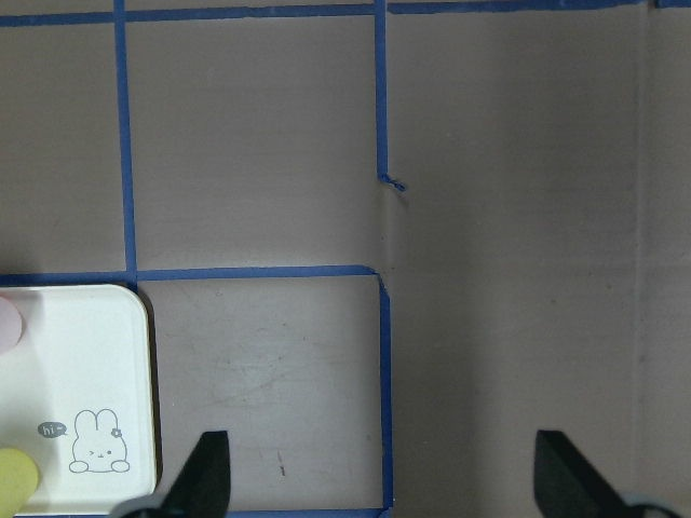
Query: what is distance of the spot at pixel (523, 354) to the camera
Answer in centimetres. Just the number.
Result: 48.0
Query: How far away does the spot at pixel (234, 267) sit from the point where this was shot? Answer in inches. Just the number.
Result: 18.8
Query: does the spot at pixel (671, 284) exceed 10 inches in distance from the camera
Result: yes
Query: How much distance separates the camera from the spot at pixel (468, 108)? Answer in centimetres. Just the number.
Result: 46.5
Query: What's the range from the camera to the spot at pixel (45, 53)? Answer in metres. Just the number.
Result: 0.465
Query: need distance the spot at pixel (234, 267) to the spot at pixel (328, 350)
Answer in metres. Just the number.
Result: 0.120
